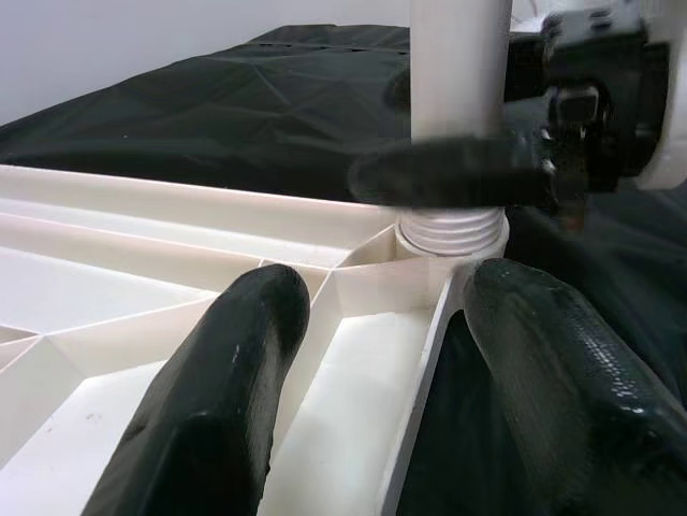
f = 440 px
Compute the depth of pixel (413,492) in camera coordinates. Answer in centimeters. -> Roughly 13.2 cm.
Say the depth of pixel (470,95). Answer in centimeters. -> 14.4 cm or so.
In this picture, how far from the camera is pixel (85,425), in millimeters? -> Close to 173 mm.
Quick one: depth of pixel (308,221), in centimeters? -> Close to 23.0 cm.
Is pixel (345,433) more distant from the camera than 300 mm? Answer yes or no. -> No
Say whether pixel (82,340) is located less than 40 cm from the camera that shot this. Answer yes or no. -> Yes
